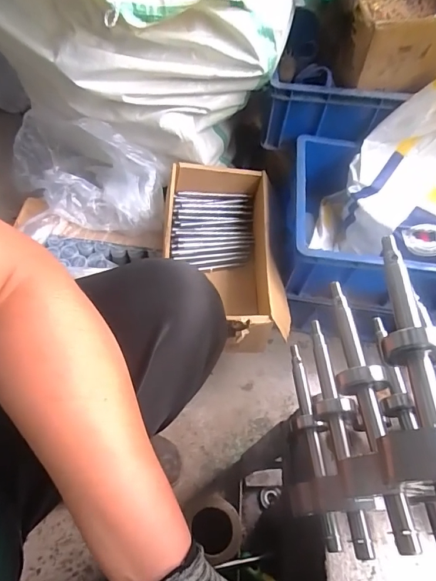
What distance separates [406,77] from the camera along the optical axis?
73.3cm

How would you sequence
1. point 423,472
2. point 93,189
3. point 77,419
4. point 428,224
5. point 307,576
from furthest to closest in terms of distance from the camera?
point 93,189, point 428,224, point 307,576, point 77,419, point 423,472

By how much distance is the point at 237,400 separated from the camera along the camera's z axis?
824mm

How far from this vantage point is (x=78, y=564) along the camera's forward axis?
0.650m

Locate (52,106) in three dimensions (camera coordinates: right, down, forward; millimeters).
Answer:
(-339, -368, 804)

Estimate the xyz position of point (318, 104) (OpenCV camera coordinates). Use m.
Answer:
(0.175, -0.337, 0.770)

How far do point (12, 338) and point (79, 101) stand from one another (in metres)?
0.621

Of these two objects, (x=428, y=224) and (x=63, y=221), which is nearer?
(x=428, y=224)

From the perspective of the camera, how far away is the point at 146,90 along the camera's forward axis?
719mm

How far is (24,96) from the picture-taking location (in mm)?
1092

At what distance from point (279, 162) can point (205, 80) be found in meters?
0.301

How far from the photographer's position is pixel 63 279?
314mm

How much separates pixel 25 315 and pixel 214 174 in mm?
644

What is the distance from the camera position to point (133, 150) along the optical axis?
80.1cm

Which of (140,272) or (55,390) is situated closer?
(55,390)

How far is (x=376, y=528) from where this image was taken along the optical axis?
1.130ft

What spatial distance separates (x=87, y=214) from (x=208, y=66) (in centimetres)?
37.0

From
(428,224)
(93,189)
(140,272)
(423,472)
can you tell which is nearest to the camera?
(423,472)

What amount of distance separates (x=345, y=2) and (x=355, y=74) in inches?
4.19

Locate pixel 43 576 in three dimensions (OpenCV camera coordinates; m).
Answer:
(-0.289, 0.468, 0.637)

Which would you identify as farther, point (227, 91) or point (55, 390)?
point (227, 91)

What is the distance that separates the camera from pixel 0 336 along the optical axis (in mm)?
288

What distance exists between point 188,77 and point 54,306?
0.568 m
